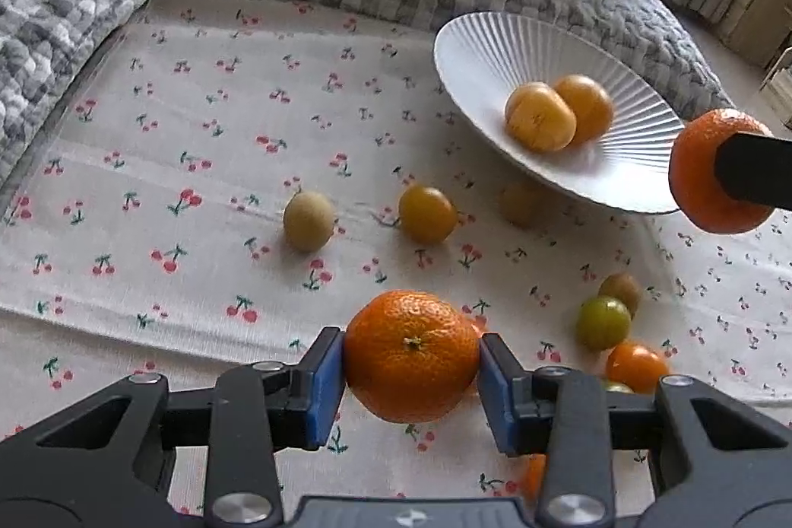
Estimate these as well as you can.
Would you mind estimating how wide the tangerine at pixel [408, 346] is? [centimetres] 3.5
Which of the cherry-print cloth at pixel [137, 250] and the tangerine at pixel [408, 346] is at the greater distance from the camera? cherry-print cloth
